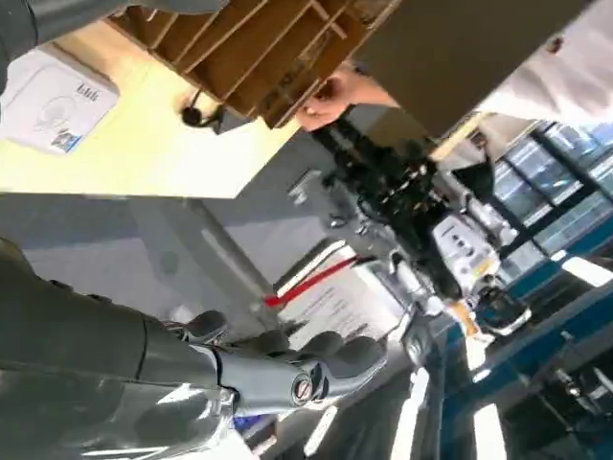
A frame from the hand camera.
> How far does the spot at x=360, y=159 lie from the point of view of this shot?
233.9 centimetres
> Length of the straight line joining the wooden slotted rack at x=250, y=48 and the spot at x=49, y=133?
19.1 centimetres
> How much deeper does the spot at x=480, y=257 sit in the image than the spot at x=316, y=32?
181.2 centimetres
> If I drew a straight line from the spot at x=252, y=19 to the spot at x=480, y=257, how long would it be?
205.3 centimetres
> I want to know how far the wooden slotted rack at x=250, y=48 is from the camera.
31.5 centimetres
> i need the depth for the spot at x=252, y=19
31.1 centimetres
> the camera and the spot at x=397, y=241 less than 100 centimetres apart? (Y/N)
N
